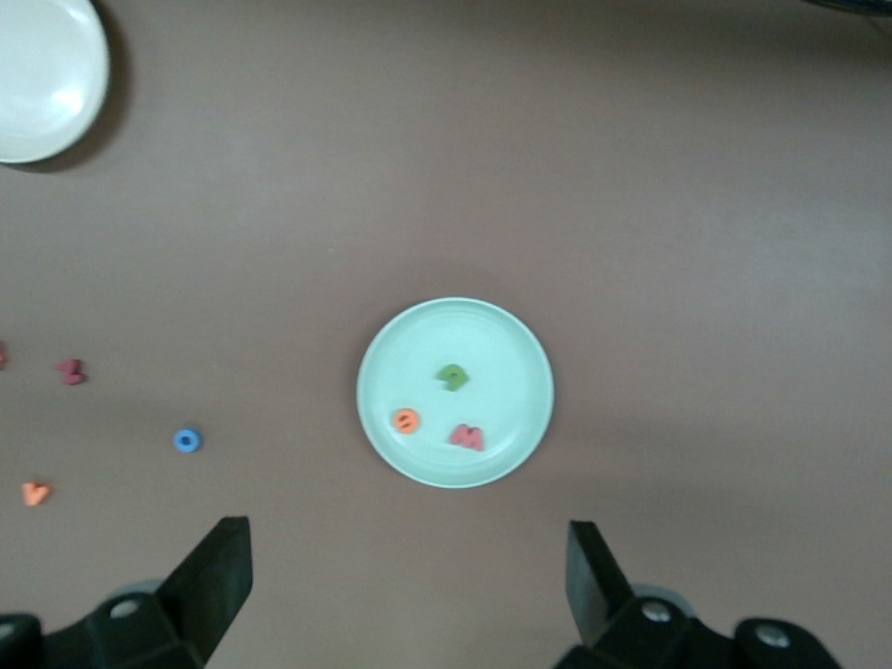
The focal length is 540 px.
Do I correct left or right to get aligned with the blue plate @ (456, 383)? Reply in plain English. It's right for the blue plate @ (456, 383).
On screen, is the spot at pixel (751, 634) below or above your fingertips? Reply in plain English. In the 2D image, the spot at pixel (751, 634) is below the fingertips.
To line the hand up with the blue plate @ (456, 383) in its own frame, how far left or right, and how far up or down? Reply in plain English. Move 0.022 m right and 0.036 m down.
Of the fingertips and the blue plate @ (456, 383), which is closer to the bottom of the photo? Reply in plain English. The fingertips are nearer the bottom of the photo than the blue plate @ (456, 383).
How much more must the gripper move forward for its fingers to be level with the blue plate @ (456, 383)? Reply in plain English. Approx. 0.401 m.
